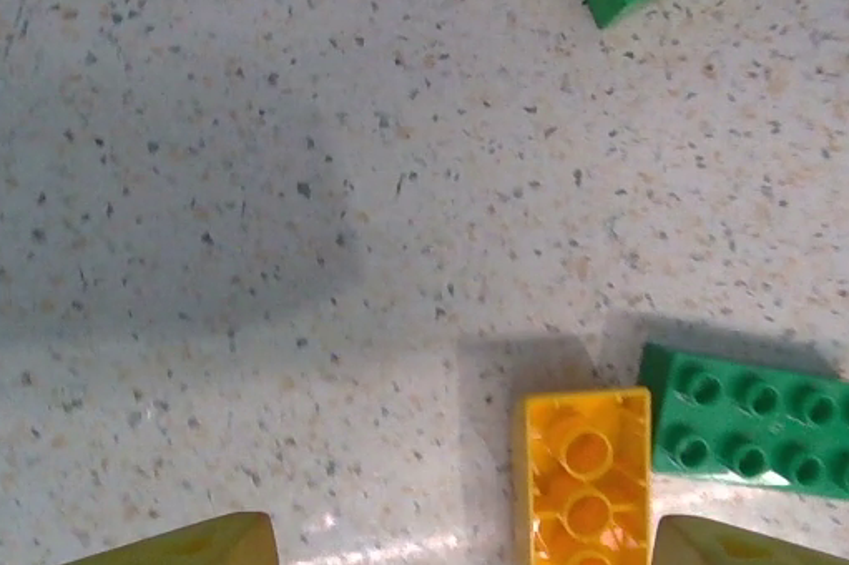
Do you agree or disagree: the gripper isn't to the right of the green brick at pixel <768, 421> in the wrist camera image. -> Agree.
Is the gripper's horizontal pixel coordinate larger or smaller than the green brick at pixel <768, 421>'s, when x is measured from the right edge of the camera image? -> Larger.
